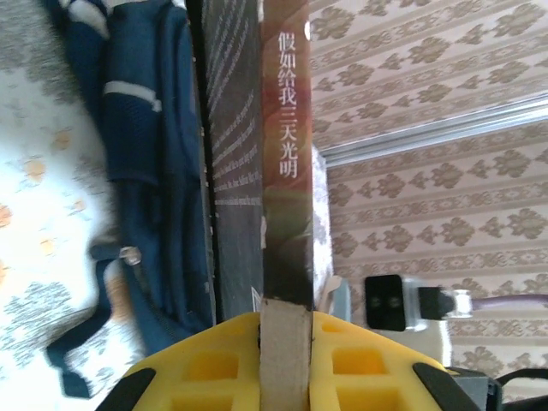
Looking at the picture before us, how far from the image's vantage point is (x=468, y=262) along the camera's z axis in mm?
732

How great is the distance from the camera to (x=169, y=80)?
316mm

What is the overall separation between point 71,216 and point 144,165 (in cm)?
7.0

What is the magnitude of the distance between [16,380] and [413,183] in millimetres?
829

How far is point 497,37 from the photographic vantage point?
0.572 meters

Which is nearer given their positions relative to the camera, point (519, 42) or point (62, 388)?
point (62, 388)

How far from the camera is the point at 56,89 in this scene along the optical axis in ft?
0.895

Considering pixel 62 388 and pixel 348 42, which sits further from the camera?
pixel 348 42

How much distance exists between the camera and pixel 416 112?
0.784 m

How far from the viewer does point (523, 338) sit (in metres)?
0.643

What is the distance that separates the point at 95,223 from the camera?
0.936 feet

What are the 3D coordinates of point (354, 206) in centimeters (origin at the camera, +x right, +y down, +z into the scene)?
(20.8, 0.2, 90.1)

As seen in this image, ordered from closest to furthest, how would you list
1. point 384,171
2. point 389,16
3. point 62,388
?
1. point 62,388
2. point 389,16
3. point 384,171

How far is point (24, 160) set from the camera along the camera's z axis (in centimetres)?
24.3

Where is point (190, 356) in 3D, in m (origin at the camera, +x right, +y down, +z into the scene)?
(-0.018, 0.032, 0.070)

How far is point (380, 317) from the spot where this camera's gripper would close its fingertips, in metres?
0.182

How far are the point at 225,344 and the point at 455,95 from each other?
0.815m

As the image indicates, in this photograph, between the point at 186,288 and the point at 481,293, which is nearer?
the point at 186,288

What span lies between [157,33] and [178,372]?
0.338 m

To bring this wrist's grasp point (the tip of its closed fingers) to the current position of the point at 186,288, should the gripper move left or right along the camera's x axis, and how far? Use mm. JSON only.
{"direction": "left", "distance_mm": 81}

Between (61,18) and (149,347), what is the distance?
0.292 metres

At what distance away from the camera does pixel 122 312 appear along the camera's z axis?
292mm

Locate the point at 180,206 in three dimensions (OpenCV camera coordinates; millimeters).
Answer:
(-88, 1, 304)

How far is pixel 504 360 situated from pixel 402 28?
0.654m

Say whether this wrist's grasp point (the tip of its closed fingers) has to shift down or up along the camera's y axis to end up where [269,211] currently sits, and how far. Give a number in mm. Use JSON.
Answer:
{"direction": "up", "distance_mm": 33}

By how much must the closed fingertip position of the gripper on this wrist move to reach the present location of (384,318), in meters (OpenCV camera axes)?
(0.079, 0.050, 0.156)

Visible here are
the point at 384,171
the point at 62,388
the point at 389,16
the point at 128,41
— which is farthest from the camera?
the point at 384,171
